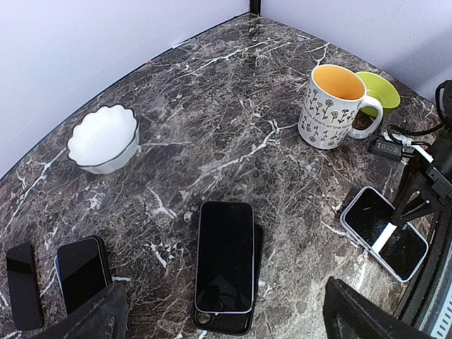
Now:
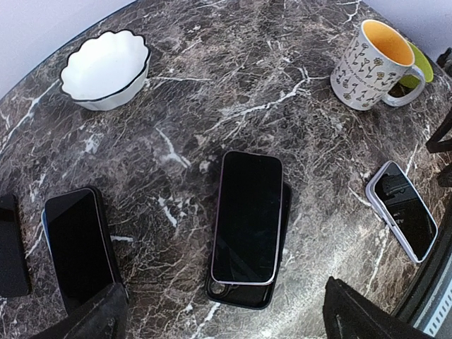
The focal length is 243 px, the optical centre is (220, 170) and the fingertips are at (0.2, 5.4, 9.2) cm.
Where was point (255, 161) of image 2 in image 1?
[228, 208]
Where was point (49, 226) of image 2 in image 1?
[60, 269]
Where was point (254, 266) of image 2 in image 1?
[233, 297]
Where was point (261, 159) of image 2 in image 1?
[233, 206]
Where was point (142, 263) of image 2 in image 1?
[138, 298]
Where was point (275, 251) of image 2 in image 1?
[251, 283]
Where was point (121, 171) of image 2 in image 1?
[120, 223]
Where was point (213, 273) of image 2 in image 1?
[197, 304]
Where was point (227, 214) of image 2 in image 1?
[206, 254]
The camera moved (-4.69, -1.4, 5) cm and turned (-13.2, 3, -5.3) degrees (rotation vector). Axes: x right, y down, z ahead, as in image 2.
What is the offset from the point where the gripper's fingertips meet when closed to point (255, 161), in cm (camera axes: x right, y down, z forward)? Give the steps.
Match in image 1: (228, 208)
Lens distortion: small
Without the rotation = (228, 208) rotated by (13.2, -3, 5.3) degrees = (214, 152)
Disparity in x = 214 - 255 = -41 px
Pixels from centre = 214 - 220 = -6 px
Depth = (focal length × move right - pixels from centre × move ahead) / disparity = (243 × (-4.69) - (-6) × 5) / (-41) = (-1139.67 - (-30)) / (-41) = -1109.67 / (-41) = 27.1 cm
Right of the camera = (x - centre x) × depth / focal length = (255 - 220) × 27.1 / 243 = 3.9 cm
Down from the camera = (y - centre y) × depth / focal length = (161 - 170) × 27.1 / 243 = -1.0 cm
Offset = (right, down, depth) - fingertips = (3.9, -1.0, 27.1) - (0.2, 5.4, 9.2) = (3.7, -6.4, 17.9) cm
Between the fingers? no
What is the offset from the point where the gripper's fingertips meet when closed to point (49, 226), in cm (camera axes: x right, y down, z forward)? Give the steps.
Match in image 1: (60, 269)
Lens distortion: too large to triangulate
Estimated depth ≈ 23.0 cm
Right of the camera ≈ -20.0 cm
Down from the camera ≈ 6.6 cm
Offset = (right, down, depth) - fingertips = (-20.0, 6.6, 23.0) - (0.2, 5.4, 9.2) = (-20.2, 1.2, 13.8) cm
Between the fingers? no
